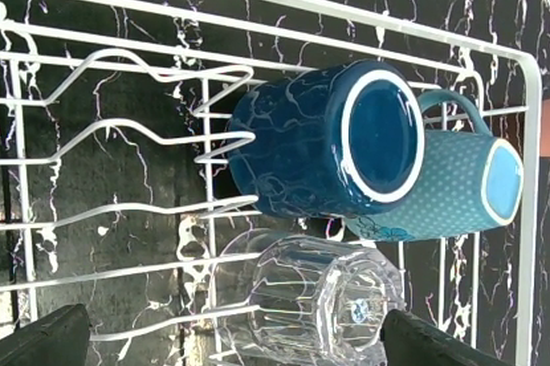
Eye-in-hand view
In the frame, are the jaws right or left of the dish rack seen at x=203, y=78?
=> right
What horizontal direction, left or right, takes the dark blue cup seen at x=338, y=147 to the dish rack seen at x=203, y=78 in this picture?
=> left
To get to the dish rack seen at x=203, y=78, must the light teal cup seen at x=468, y=190 move right or left in the picture?
=> left
When the dish rack seen at x=203, y=78 is moved to the dark blue cup seen at x=338, y=147, is the motion up or down in the image?
=> down
gripper goes 7 cm forward, fingertips past the dark blue cup seen at x=338, y=147? True or false?
=> false
